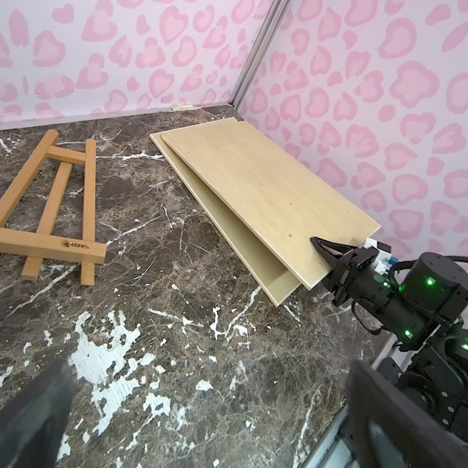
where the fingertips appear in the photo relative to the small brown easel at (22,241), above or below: below
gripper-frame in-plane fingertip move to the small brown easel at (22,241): 25.4 centimetres to the left / 12.1 centimetres down
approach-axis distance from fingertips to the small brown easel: 26.9 centimetres
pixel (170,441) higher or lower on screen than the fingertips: lower
